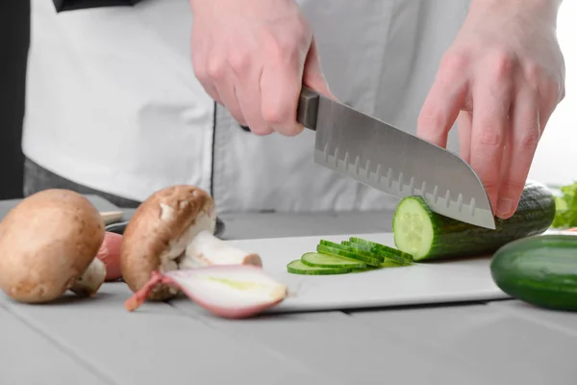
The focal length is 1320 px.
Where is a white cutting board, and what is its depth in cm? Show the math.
Position in the image: (371, 281)
Edge pixels: (227, 241), (508, 296)
Apparent size = √((508 - 227)² + (296 - 241)²) = 286 px
Real size ≈ 19.5 cm
Distance from the camera = focal length × real size / apparent size = 1320 × 19.5 / 286 = 90.0 cm
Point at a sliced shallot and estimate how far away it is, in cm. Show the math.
Position in the image: (219, 288)
Edge pixels: (127, 299), (287, 292)
Apparent size = √((287 - 127)² + (299 - 292)²) = 160 px
Real size ≈ 9.9 cm
Distance from the camera = focal length × real size / apparent size = 1320 × 9.9 / 160 = 81.7 cm
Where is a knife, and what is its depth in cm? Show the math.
Position in the image: (393, 160)
Edge pixels: (297, 112), (493, 216)
Apparent size = √((493 - 297)² + (216 - 112)²) = 222 px
Real size ≈ 16.7 cm
Distance from the camera = focal length × real size / apparent size = 1320 × 16.7 / 222 = 99.3 cm
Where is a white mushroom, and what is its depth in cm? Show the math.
Position in the image: (174, 239)
Edge pixels: (120, 257), (214, 226)
Apparent size = √((214 - 120)² + (257 - 226)²) = 99 px
Real size ≈ 6.3 cm
Distance from the camera = focal length × real size / apparent size = 1320 × 6.3 / 99 = 84.0 cm
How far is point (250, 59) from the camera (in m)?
1.03
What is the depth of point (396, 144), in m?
0.98
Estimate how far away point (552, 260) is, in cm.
84.7
